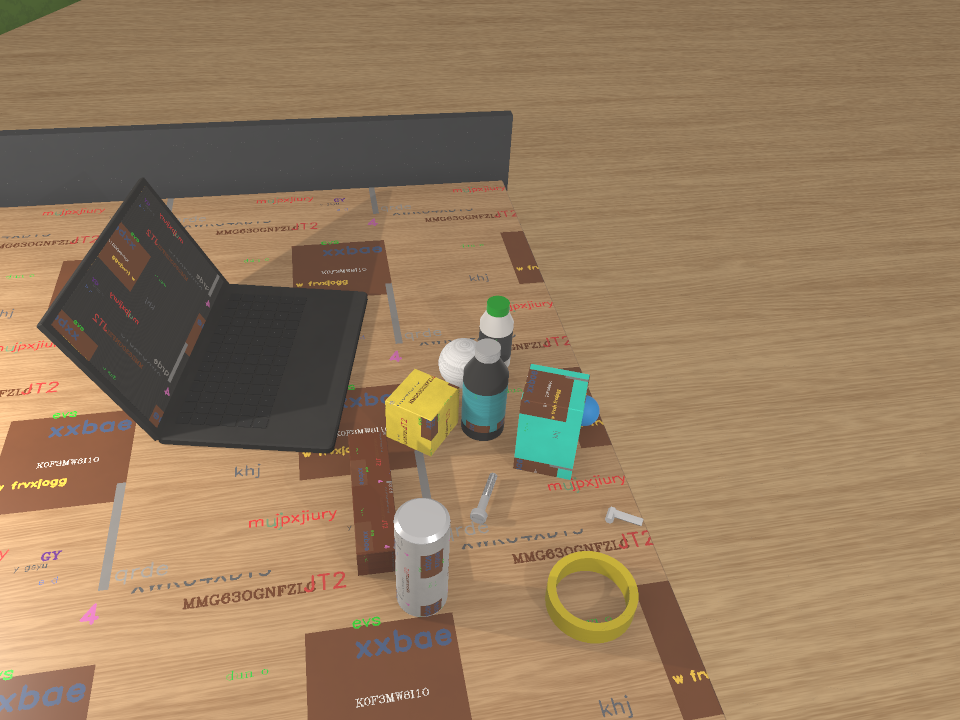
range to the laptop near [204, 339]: 110.9 cm
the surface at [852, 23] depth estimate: 422.7 cm
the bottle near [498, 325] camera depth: 105.6 cm
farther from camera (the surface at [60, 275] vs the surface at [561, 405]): The surface at [60, 275]
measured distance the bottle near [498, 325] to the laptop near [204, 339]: 40.7 cm
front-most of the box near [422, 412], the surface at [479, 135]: The box near [422, 412]
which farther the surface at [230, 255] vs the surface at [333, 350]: The surface at [230, 255]
